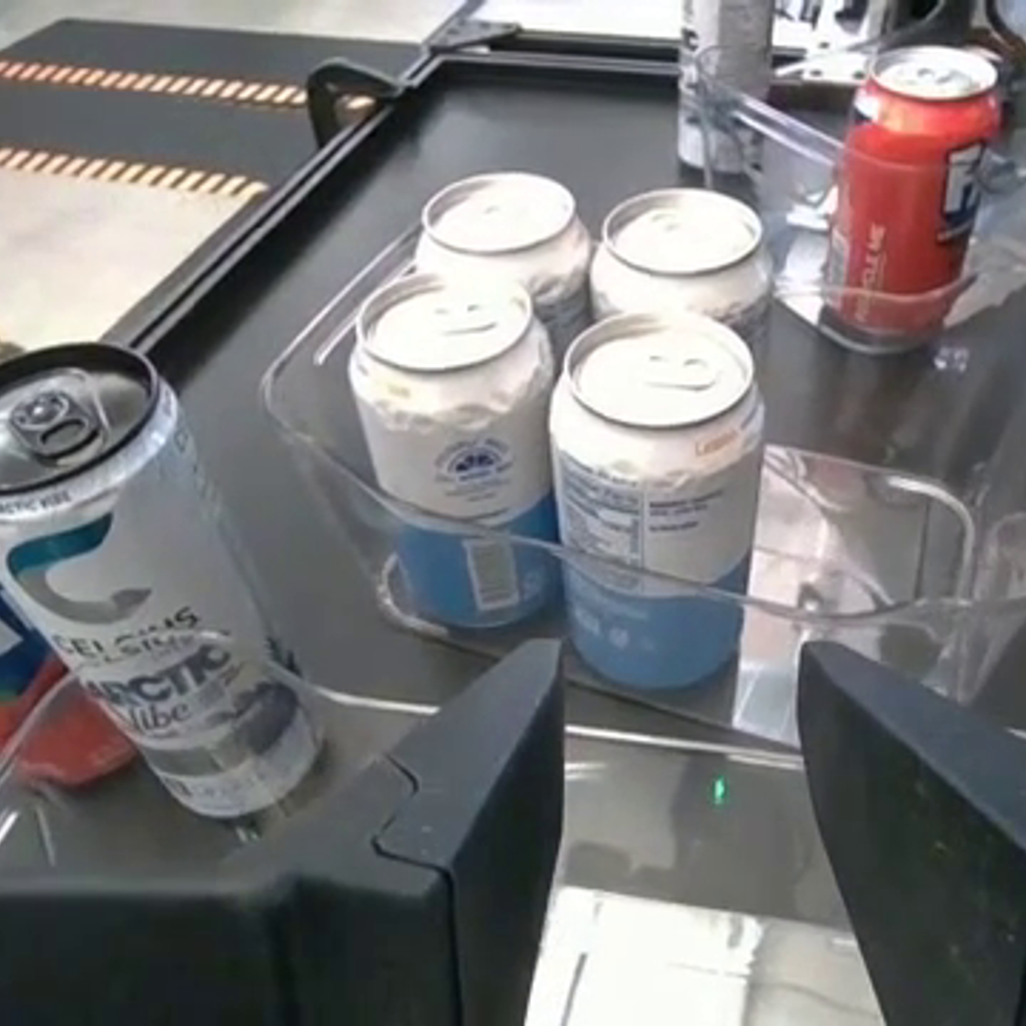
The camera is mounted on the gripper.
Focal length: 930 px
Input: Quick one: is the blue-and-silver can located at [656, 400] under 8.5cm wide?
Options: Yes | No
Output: Yes
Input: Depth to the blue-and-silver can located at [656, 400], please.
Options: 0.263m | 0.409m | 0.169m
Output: 0.263m
